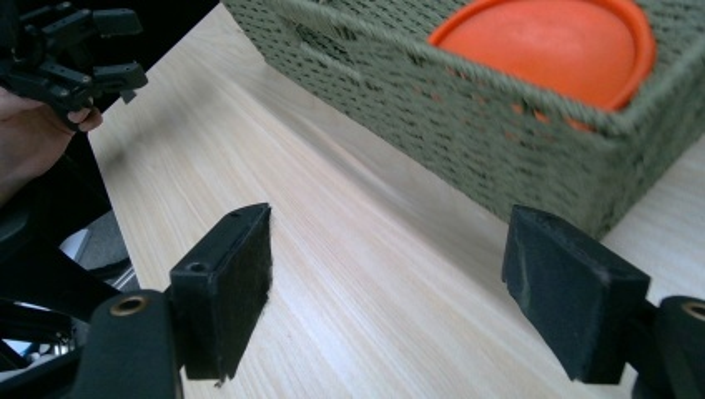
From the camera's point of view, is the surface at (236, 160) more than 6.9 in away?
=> yes
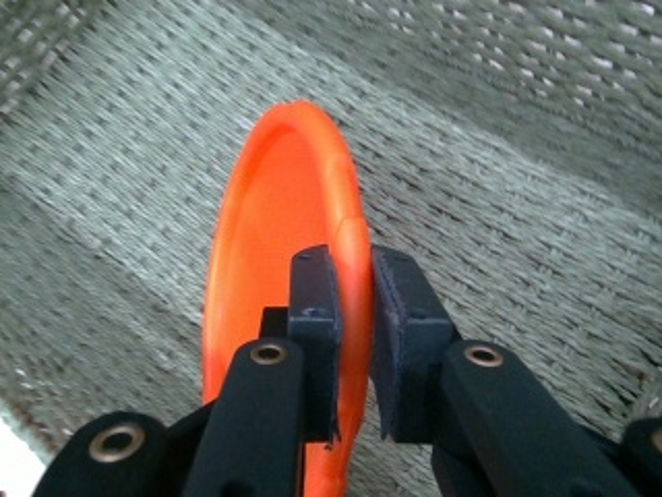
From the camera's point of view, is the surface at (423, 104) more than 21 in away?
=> no
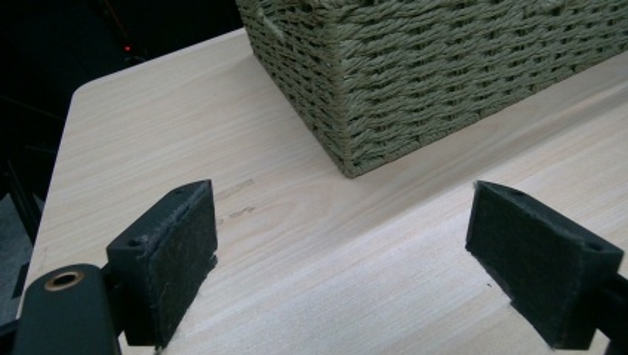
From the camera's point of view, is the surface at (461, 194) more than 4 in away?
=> yes
